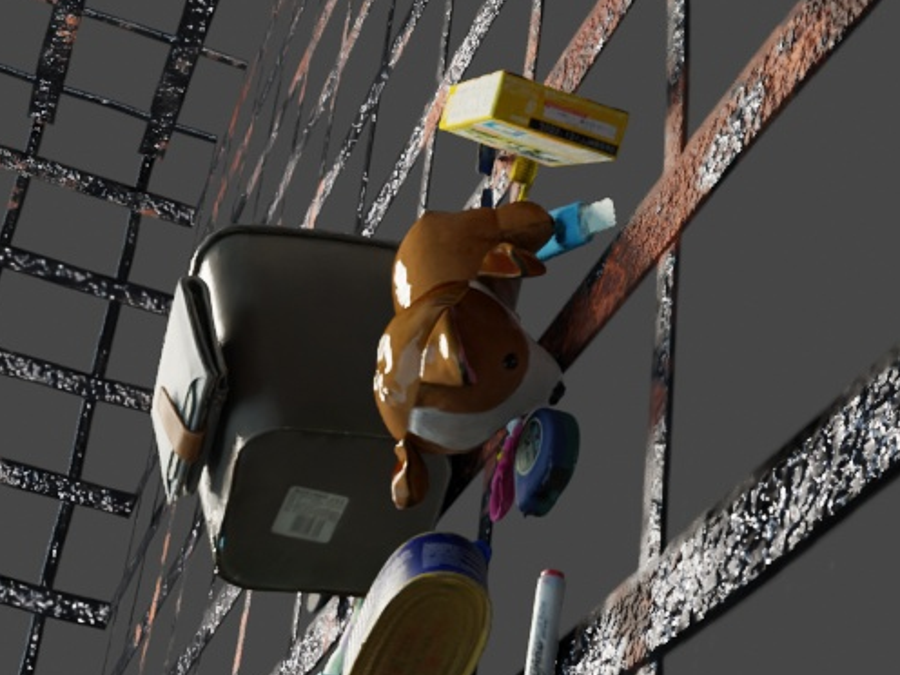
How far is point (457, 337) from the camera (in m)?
0.956
